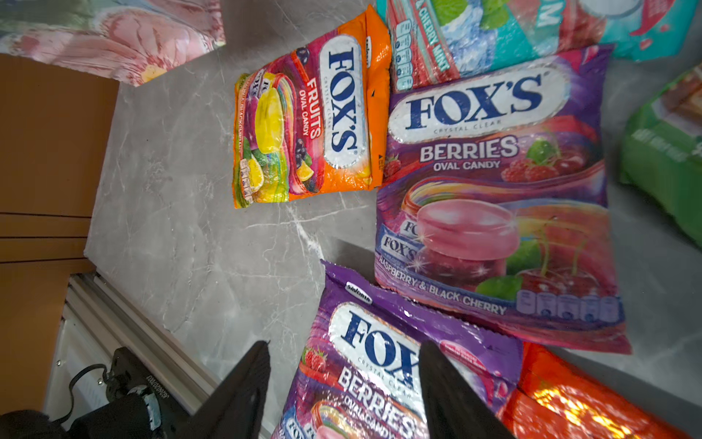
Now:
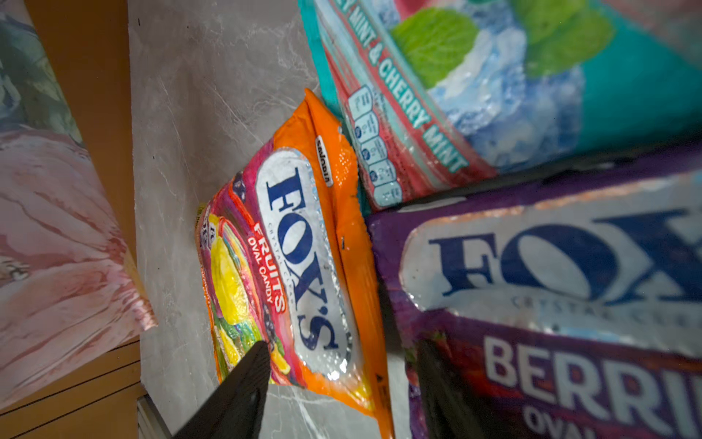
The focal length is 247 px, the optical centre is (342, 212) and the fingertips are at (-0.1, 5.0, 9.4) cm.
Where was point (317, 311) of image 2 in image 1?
[349, 127]
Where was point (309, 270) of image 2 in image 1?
[348, 105]
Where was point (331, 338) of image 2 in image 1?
[353, 143]
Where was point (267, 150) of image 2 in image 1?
[333, 34]
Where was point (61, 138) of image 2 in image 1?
out of view
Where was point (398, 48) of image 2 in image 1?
[432, 3]
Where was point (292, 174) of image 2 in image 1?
[349, 50]
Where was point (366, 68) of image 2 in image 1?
[412, 10]
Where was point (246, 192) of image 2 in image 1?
[309, 57]
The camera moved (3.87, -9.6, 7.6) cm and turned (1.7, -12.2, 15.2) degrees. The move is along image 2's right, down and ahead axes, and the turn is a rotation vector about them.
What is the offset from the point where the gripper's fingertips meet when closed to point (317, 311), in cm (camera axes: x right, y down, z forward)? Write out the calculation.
Match in image 1: (349, 127)
Lens distortion: small, but non-square pixels can throw off triangulation
Depth ≈ 10.4 cm
Right of the camera ≈ -1.1 cm
Down from the camera ≈ 3.9 cm
From the fingertips = (right, down, depth) − fingertips = (-1.1, 3.9, 10.4) − (-0.1, 5.0, 9.4) = (-1.0, -1.1, 1.0) cm
Is that point where the fingertips would close? maybe
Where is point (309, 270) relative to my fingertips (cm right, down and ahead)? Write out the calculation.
Match in image 1: (348, 105)
Lens distortion: small, but non-square pixels can throw off triangulation
Depth ≈ 10.6 cm
Right of the camera ≈ -1.4 cm
Down from the camera ≈ 2.3 cm
From the fingertips = (right, down, depth) − fingertips = (-1.4, 2.3, 10.6) − (-0.1, 5.0, 9.4) = (-1.3, -2.7, 1.2) cm
Is that point where the fingertips would close? no
